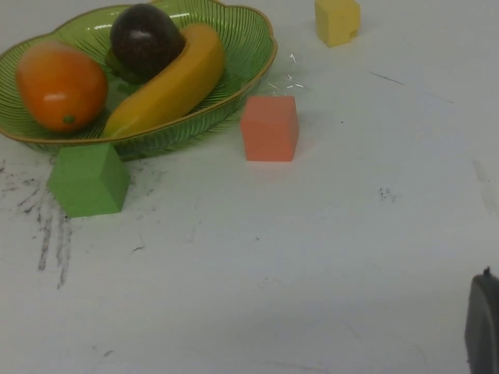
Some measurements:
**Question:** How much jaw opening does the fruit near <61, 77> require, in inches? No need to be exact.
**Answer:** That'd be about 3 in.

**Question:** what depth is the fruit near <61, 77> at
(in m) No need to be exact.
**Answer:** 0.36 m.

